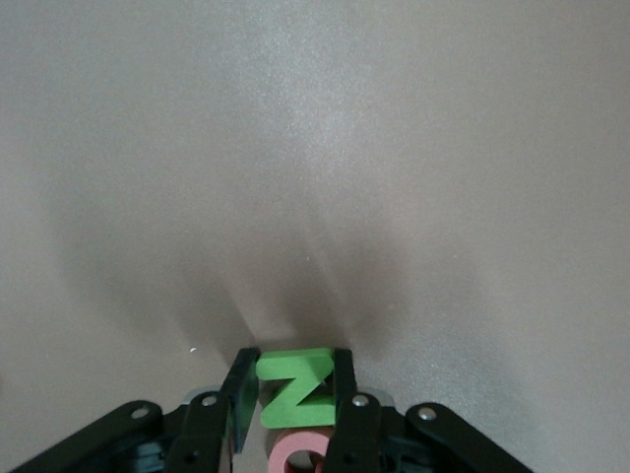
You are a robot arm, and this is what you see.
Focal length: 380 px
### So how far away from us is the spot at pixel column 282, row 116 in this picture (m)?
approx. 0.149 meters

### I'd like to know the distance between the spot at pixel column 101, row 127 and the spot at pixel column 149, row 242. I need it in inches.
approx. 2.0 inches

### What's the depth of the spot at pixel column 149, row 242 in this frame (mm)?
approx. 157 millimeters

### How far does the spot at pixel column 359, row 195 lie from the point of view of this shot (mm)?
approx. 151 millimeters

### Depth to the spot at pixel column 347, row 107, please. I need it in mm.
approx. 148 millimeters

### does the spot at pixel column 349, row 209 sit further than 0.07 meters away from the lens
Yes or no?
yes

